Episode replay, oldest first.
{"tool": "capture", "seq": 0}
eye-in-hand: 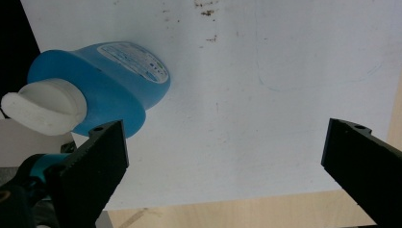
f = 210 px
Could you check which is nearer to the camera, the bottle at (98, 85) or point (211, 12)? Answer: the bottle at (98, 85)
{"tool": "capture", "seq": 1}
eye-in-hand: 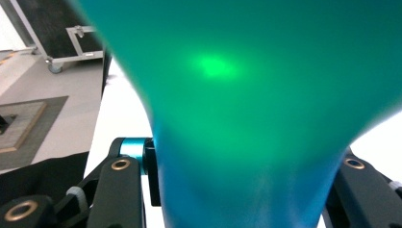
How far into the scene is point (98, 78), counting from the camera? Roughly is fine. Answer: 67 inches
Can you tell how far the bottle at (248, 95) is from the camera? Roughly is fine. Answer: 2 inches
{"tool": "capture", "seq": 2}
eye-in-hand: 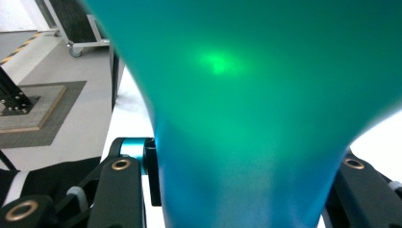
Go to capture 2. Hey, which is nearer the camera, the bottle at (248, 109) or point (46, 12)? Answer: the bottle at (248, 109)
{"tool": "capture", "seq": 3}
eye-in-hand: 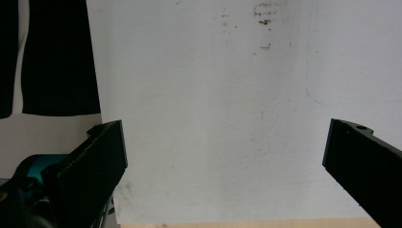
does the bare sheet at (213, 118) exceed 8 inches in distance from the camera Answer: yes
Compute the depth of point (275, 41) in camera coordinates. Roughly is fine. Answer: 11 inches
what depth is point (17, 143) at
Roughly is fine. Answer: 40 inches
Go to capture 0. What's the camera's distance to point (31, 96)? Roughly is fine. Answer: 4 inches
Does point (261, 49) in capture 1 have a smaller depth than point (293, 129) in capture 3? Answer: yes
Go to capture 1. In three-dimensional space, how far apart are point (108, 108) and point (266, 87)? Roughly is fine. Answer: 9 inches
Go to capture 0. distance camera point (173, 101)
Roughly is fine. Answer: 12 inches
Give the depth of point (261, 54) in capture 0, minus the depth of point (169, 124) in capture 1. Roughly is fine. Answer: 9 inches
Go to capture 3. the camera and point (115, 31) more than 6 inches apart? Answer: yes
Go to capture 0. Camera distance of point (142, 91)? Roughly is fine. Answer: 7 inches
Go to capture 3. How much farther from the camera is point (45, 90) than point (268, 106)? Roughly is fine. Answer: 2 inches
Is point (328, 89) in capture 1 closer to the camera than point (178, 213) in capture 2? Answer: yes
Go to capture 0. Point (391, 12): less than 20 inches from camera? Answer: yes
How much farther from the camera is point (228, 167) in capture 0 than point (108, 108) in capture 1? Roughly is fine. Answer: 4 inches
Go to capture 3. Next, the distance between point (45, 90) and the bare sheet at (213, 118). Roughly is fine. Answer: 12 inches
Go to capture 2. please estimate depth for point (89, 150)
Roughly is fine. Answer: 45 inches
